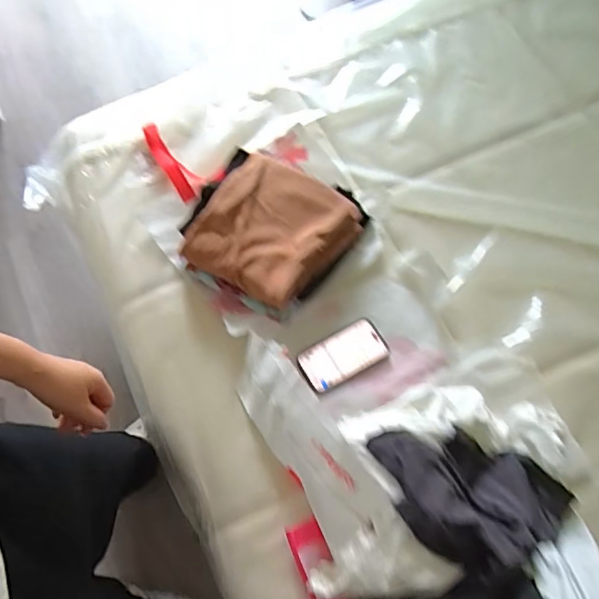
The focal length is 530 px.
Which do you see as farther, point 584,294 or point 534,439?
point 584,294

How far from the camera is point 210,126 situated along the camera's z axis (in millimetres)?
1108

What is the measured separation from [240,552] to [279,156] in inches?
28.58

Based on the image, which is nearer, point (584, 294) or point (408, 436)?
point (408, 436)

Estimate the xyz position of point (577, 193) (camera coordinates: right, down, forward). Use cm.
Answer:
(52.9, -19.9, 108.2)

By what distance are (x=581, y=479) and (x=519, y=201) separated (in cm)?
51.9

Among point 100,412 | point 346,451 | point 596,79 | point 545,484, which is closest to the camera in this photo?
point 100,412

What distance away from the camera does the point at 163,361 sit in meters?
0.910

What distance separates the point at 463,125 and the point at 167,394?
80.6cm

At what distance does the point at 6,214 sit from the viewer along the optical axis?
1499 millimetres

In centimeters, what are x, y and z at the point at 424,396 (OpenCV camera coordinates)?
(19.7, 15.7, 85.4)

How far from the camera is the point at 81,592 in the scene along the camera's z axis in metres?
0.595

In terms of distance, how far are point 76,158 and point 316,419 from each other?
730 mm

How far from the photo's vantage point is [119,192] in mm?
992

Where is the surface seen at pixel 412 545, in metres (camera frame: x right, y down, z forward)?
(0.151, 0.335, 0.709)

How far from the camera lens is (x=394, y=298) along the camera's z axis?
37.86 inches

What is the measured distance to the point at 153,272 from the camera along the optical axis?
0.945 metres

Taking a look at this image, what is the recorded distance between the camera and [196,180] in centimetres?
101.4

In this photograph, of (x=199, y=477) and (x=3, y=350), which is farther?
(x=199, y=477)

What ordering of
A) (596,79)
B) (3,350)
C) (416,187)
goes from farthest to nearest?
(596,79)
(416,187)
(3,350)

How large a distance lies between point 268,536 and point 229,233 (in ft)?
1.631

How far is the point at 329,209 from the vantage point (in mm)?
948

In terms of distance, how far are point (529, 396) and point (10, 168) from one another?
1496 millimetres
